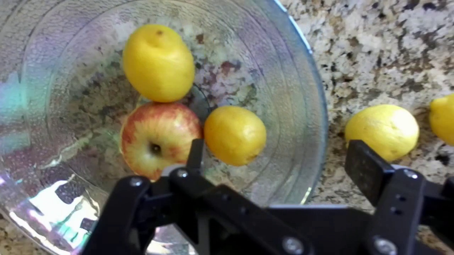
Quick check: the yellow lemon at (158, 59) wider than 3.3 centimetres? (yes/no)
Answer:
Yes
